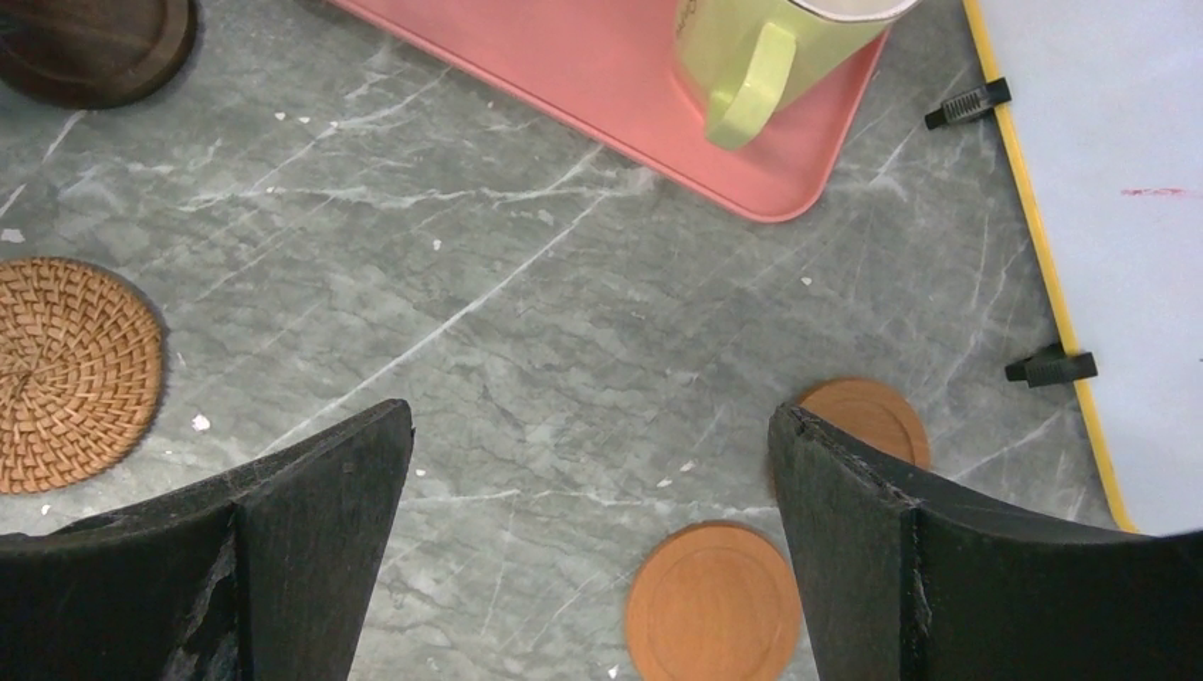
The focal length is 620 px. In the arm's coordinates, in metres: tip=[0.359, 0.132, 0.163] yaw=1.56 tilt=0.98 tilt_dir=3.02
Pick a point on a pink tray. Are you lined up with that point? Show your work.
Pink tray: at (573, 53)
Spot straight below the gripper: (550, 406)
Gap right in the picture ≈ 0.009 m
Gap up in the picture ≈ 0.177 m
Picture right, in the arm's axes = (cos(yaw), sin(yaw)) = (cos(1.56), sin(1.56)) = (0.011, 1.000)
Picture up, in the arm's axes = (-sin(yaw), cos(yaw)) = (-1.000, 0.011)
Move = gap right · picture right + gap up · picture up = 0.009 · (0.011, 1.000) + 0.177 · (-1.000, 0.011) = (-0.177, 0.011) m
New position = tip + move = (0.359, 0.132) + (-0.177, 0.011) = (0.182, 0.143) m
Distance to move = √((-0.177)² + 0.011²) = 0.177 m
Lined up (within 0.02 m)? 0.177 ≥ 0.02, so no
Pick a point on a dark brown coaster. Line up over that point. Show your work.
Dark brown coaster: at (94, 53)
Spot straight below the gripper: (550, 406)
Gap right in the picture ≈ -0.205 m
Gap up in the picture ≈ 0.154 m
Picture right, in the arm's axes = (cos(yaw), sin(yaw)) = (cos(1.56), sin(1.56)) = (0.011, 1.000)
Picture up, in the arm's axes = (-sin(yaw), cos(yaw)) = (-1.000, 0.011)
Move = gap right · picture right + gap up · picture up = -0.205 · (0.011, 1.000) + 0.154 · (-1.000, 0.011) = (-0.156, -0.203) m
New position = tip + move = (0.359, 0.132) + (-0.156, -0.203) = (0.203, -0.071) m
Distance to move = √((-0.156)² + (-0.203)²) = 0.256 m
Lined up already (within 0.02 m)? 0.256 ≥ 0.02, so no
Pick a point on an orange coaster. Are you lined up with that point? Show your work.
Orange coaster: at (858, 405)
Spot straight below the gripper: (550, 406)
Gap right in the picture ≈ 0.162 m
Gap up in the picture ≈ 0.001 m
Picture right, in the arm's axes = (cos(yaw), sin(yaw)) = (cos(1.56), sin(1.56)) = (0.011, 1.000)
Picture up, in the arm's axes = (-sin(yaw), cos(yaw)) = (-1.000, 0.011)
Move = gap right · picture right + gap up · picture up = 0.162 · (0.011, 1.000) + 0.001 · (-1.000, 0.011) = (0.001, 0.162) m
New position = tip + move = (0.359, 0.132) + (0.001, 0.162) = (0.360, 0.294) m
Distance to move = √(0.001² + 0.162²) = 0.162 m
Lined up (within 0.02 m)? 0.162 ≥ 0.02, so no
